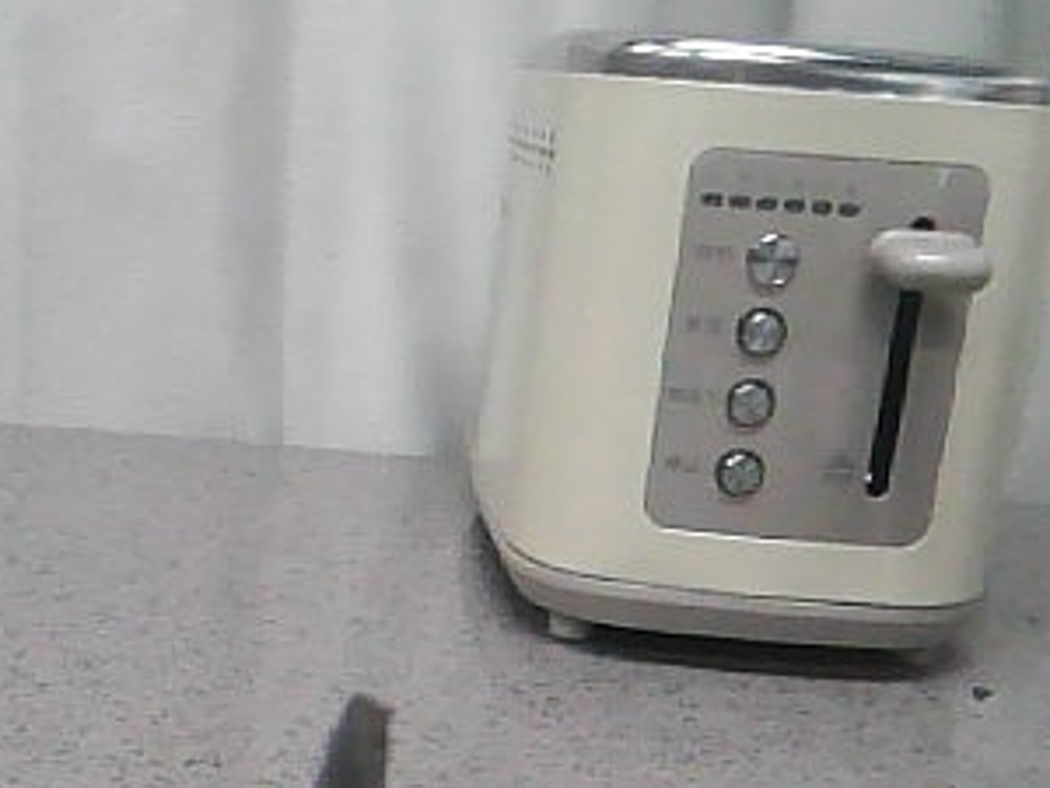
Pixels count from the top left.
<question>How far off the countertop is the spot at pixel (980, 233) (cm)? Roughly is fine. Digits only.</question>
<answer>13</answer>
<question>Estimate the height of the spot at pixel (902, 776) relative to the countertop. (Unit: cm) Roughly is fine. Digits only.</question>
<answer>0</answer>
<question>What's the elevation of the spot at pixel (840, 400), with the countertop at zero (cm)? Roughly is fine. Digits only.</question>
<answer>8</answer>
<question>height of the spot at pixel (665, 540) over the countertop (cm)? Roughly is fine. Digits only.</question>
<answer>4</answer>
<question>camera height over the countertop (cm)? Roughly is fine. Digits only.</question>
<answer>17</answer>
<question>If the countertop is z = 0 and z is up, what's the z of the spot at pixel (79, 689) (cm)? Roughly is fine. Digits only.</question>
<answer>0</answer>
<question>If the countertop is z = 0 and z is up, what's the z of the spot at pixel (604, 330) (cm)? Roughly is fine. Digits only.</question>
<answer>10</answer>
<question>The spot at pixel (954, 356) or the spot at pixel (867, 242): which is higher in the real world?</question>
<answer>spot at pixel (867, 242)</answer>
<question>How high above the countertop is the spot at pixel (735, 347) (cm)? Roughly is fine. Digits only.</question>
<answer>10</answer>
